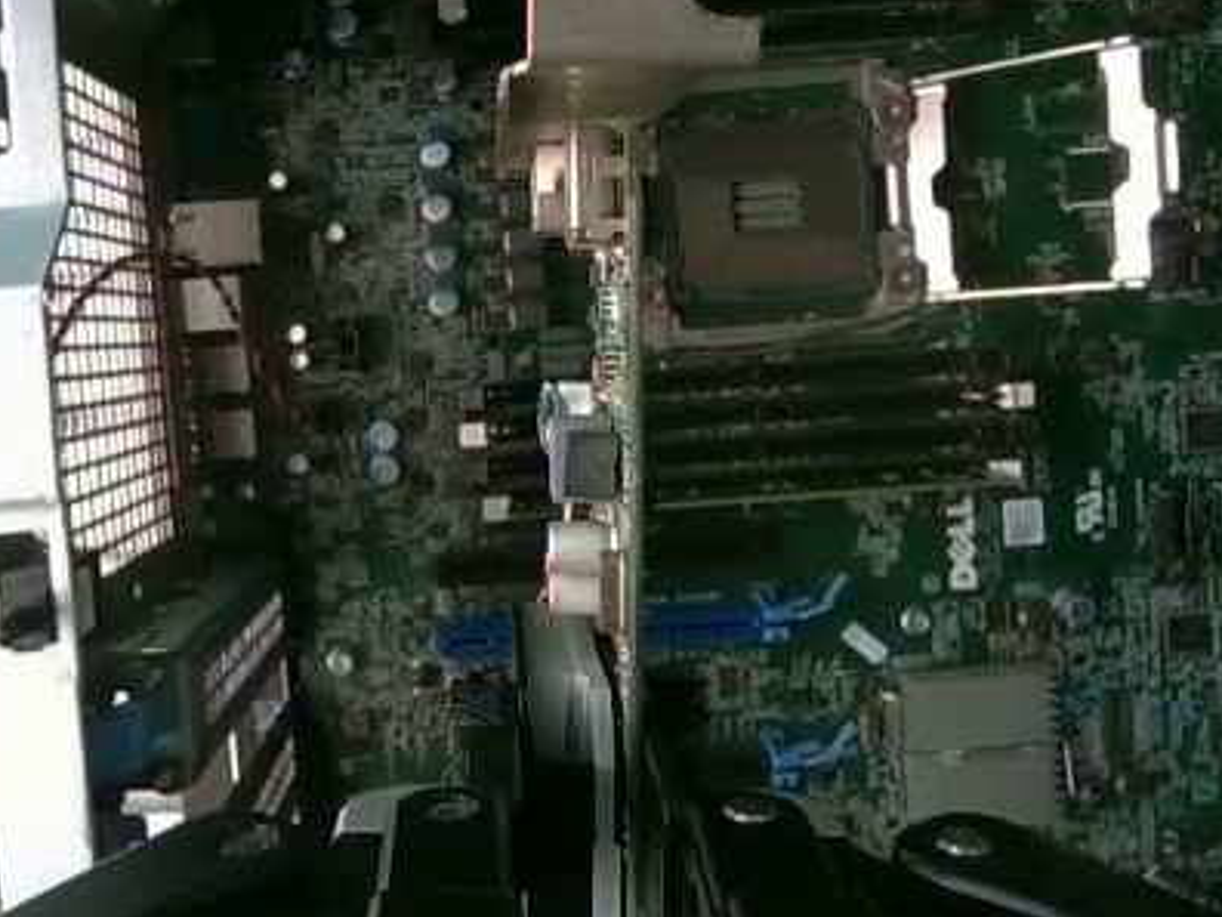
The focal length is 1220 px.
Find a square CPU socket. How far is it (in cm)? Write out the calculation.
Position in the image: (769, 199)
Edge pixels: (669, 214), (876, 203)
Apparent size = sqrt((876 - 669)^2 + (214 - 203)^2) = 207 px
Physical size: about 5.8 cm
Distance from the camera = focal length * physical size / apparent size = 1220 * 5.8 / 207 = 34.2 cm
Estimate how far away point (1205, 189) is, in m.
0.341
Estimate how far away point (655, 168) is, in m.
0.339
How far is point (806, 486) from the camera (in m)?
0.334
